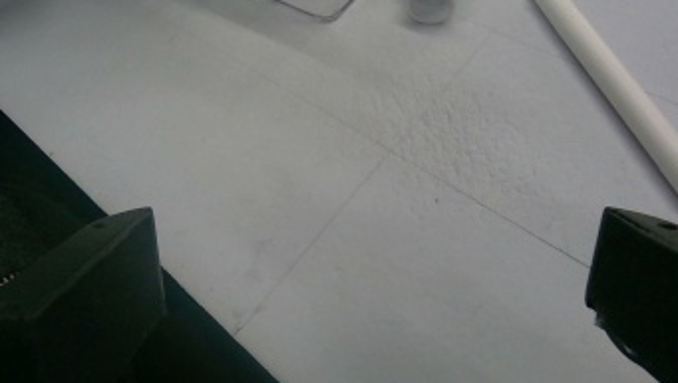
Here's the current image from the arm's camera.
How far is pixel (160, 368) from where the picture was taken in millimetres? Roughly is fine. Reply in plain English.
In camera coordinates, pixel (160, 368) has a depth of 180 millimetres.
distance from camera to pixel (28, 209) in millimetres? Roughly is fine. Reply in plain English.
From the viewpoint of this photo, pixel (28, 209) is 228 millimetres away.
Do you think pixel (619, 84) or pixel (478, 42) is closer to the camera? Reply in plain English.
For pixel (619, 84) versus pixel (478, 42), closer to the camera is pixel (619, 84).
